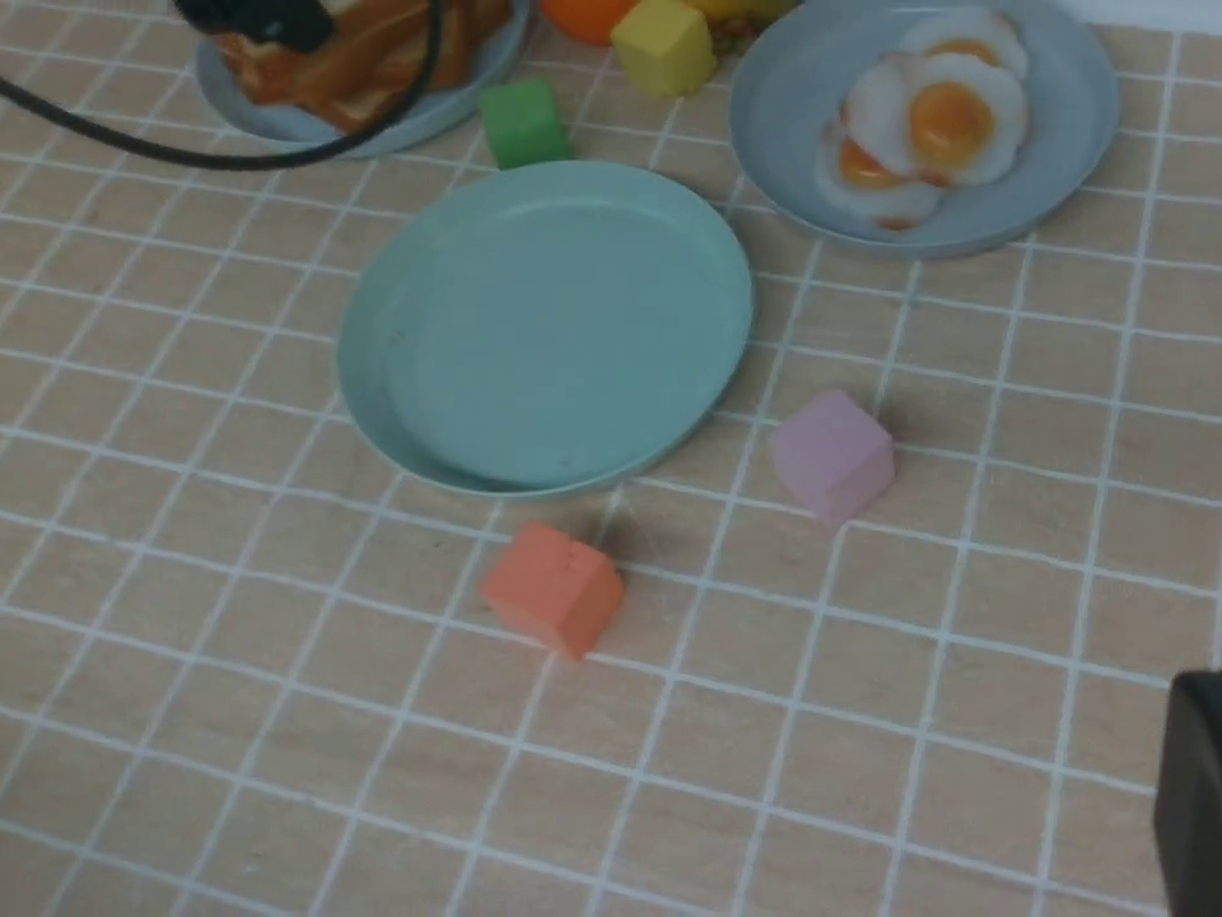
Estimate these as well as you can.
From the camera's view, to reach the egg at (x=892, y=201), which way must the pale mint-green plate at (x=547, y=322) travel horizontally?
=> Right.
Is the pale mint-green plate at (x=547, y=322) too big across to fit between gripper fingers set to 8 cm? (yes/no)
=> Yes.
